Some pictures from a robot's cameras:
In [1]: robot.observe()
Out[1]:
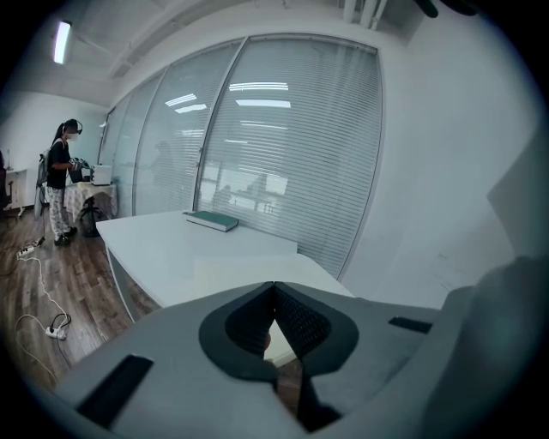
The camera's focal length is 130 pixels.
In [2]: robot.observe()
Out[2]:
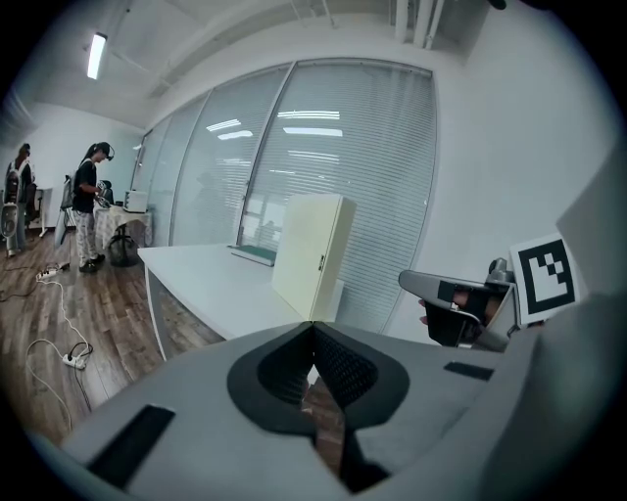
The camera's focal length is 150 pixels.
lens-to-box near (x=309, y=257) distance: 36.0 centimetres.
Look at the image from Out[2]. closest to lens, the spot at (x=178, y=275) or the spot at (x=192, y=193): The spot at (x=178, y=275).
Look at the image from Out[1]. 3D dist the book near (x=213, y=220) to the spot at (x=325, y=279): 57.6 centimetres.
